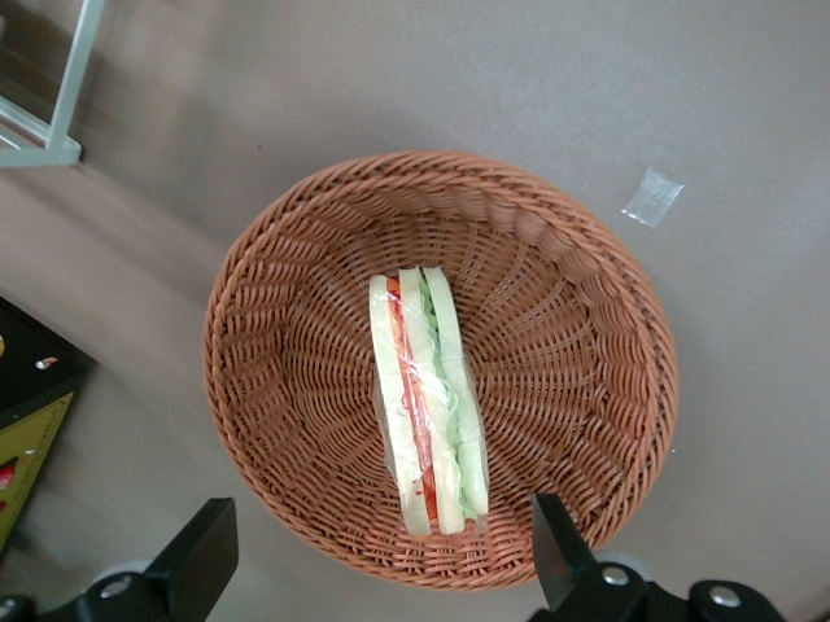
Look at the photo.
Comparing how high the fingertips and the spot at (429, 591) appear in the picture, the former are higher.
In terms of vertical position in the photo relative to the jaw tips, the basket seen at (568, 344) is further up.
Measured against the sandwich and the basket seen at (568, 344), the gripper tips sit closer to the sandwich.
